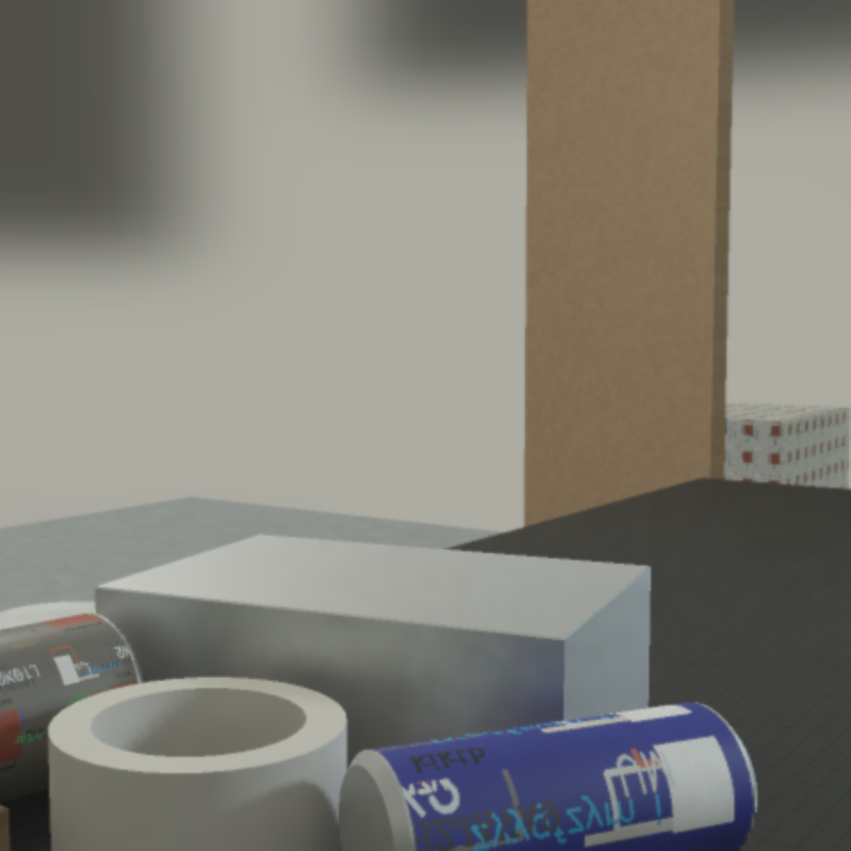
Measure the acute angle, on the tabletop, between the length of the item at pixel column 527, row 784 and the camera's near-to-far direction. roughly 64 degrees
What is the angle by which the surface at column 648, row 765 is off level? roughly 49 degrees
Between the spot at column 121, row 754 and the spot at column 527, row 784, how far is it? roughly 5.1 in
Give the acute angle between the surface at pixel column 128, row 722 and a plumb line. roughly 0 degrees
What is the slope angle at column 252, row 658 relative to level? roughly 90 degrees
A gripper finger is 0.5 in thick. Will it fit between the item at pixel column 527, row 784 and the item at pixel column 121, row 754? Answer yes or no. no
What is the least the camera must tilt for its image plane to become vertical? roughly 5 degrees
